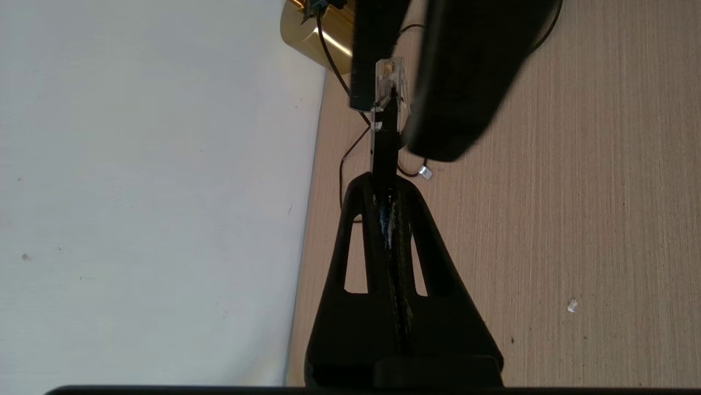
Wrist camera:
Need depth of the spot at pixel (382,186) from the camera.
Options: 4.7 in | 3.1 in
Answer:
4.7 in
